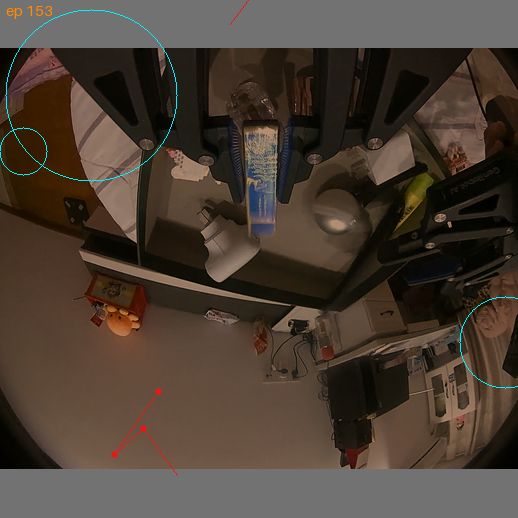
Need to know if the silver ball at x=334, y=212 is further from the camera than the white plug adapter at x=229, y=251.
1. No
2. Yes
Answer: 1. No
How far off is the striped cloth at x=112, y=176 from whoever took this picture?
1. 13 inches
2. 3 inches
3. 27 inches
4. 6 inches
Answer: 4. 6 inches
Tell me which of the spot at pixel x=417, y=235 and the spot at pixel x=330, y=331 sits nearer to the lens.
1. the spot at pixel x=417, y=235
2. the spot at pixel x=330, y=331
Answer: 1. the spot at pixel x=417, y=235
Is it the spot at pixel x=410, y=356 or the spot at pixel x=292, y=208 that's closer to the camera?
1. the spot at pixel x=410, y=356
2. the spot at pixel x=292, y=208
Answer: 2. the spot at pixel x=292, y=208
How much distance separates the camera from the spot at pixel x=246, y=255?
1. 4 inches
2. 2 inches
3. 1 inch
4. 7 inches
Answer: 4. 7 inches
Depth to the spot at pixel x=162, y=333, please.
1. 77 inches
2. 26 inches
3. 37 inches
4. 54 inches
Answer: 3. 37 inches
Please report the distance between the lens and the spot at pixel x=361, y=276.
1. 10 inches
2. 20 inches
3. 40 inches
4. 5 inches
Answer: 1. 10 inches
